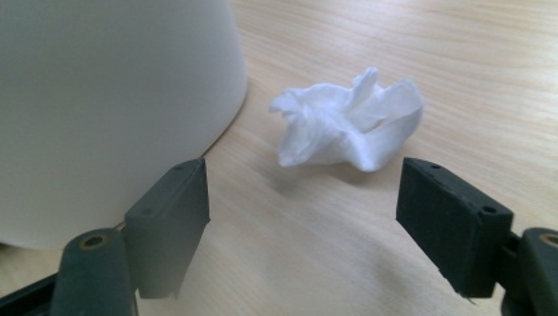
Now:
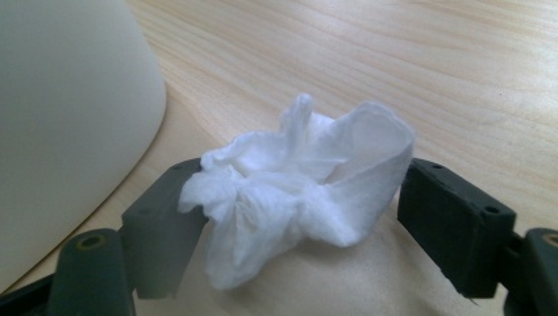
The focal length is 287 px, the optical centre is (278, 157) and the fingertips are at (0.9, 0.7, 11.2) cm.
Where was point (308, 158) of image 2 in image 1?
[360, 112]
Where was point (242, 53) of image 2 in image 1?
[298, 51]
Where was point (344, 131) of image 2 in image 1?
[387, 97]
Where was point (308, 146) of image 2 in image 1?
[363, 103]
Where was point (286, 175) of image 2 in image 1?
[342, 116]
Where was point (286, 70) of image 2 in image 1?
[332, 61]
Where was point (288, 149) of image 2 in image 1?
[352, 100]
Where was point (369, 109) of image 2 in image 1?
[404, 84]
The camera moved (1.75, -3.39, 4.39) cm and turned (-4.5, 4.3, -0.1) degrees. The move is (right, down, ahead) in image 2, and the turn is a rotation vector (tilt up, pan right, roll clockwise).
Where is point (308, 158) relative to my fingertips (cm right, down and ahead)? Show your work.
In image 1: (360, 112)
Lens distortion: small
With the camera's turn undone = (360, 112) rotated by (4.5, -4.3, 0.1) degrees = (338, 90)
Disparity in y = 90 - 158 = -68 px
Pixels from centre = 90 - 157 = -67 px
Depth = (focal length * move down - pixels from centre * move ahead) / disparity = (287 * (-3.39) - (-67) * 4.39) / (-68) = (-972.93 - (-294.13)) / (-68) = -678.8 / (-68) = 10.0 cm
Right of the camera = (x - centre x) * depth / focal length = (308 - 278) * 10.0 / 287 = 1.0 cm
Down from the camera = (y - centre y) * depth / focal length = (158 - 157) * 10.0 / 287 = 0.0 cm
From the fingertips = (right, down, depth) - fingertips = (1.0, 0.0, 10.0) - (0.9, 0.7, 11.2) = (0.1, -0.7, -1.2) cm
Would closing now pinch that exact spot? yes
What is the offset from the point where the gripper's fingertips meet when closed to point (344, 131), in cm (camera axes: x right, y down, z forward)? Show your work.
In image 1: (387, 97)
Lens distortion: small
With the camera's turn undone = (387, 97) rotated by (4.5, -4.3, 0.1) degrees = (365, 75)
Disparity in y = 75 - 131 = -56 px
Pixels from centre = 75 - 157 = -82 px
Depth = (focal length * move down - pixels from centre * move ahead) / disparity = (287 * (-3.39) - (-82) * 4.39) / (-56) = (-972.93 - (-359.98)) / (-56) = -612.95 / (-56) = 10.9 cm
Right of the camera = (x - centre x) * depth / focal length = (344 - 278) * 10.9 / 287 = 2.5 cm
Down from the camera = (y - centre y) * depth / focal length = (131 - 157) * 10.9 / 287 = -1.0 cm
From the fingertips = (right, down, depth) - fingertips = (2.5, -1.0, 10.9) - (0.9, 0.7, 11.2) = (1.6, -1.7, -0.3) cm
Would closing now pinch that exact spot? maybe
